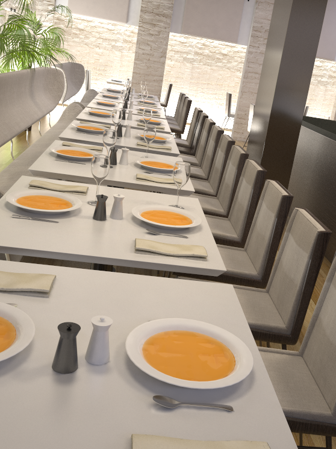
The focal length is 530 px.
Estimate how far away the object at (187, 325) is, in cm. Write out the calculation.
Edge pixels: (125, 340), (252, 366)
True size ≈ 32.3 cm
Size in pixels = √((252 − 125)² + (366 − 340)²) = 130 px
Distance from the camera = focal length × true size / size in pixels = 530 × 32.3 / 130 = 131.7 cm
